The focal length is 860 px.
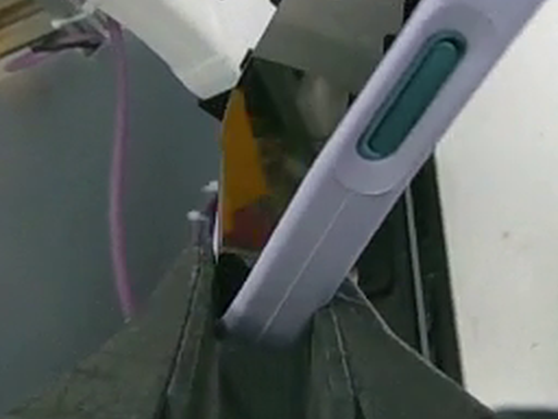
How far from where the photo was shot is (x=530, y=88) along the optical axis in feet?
1.847

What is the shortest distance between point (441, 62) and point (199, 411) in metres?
0.045

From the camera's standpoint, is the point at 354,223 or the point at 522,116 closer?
the point at 354,223

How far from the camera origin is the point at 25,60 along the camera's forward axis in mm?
873

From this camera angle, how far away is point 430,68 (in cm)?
9.4

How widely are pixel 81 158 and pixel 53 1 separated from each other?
16.5 cm

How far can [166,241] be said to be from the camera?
0.651 metres

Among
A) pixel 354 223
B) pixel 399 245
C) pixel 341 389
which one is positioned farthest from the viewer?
pixel 399 245

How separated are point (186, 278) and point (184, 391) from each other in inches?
1.76

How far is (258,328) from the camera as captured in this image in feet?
0.404

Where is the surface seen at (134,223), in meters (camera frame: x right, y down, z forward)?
(-0.114, 0.011, 0.679)

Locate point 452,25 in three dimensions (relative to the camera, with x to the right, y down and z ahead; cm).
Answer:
(1.9, -2.0, 9.2)

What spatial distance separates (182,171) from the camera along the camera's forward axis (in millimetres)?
683

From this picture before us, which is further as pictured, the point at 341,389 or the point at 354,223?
the point at 354,223

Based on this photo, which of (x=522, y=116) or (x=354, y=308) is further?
(x=522, y=116)

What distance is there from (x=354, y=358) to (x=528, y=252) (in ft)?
1.405

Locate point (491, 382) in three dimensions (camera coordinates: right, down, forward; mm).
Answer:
(117, 95, 474)

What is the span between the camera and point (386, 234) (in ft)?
1.832

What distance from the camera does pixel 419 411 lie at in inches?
3.29

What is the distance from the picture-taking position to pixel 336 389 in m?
0.090

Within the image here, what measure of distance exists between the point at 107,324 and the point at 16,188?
0.209m

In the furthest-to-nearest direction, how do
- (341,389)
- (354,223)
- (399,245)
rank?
(399,245), (354,223), (341,389)

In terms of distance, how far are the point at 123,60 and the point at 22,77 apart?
144 mm
